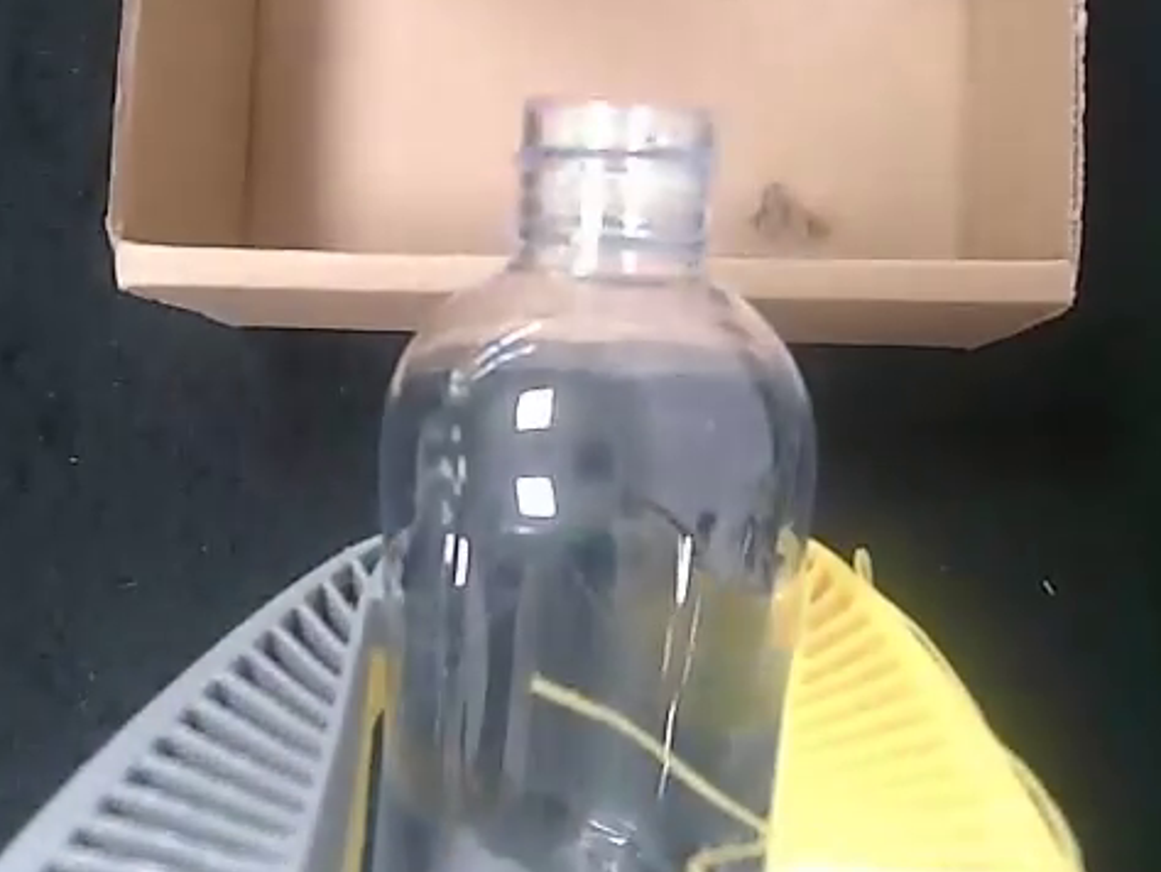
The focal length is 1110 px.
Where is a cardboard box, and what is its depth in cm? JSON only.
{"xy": [344, 30], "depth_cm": 24.6}
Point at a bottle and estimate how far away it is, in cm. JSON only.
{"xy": [589, 826], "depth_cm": 9.9}
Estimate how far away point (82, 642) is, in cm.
23.6
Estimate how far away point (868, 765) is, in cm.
9.4
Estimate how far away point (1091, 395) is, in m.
0.220
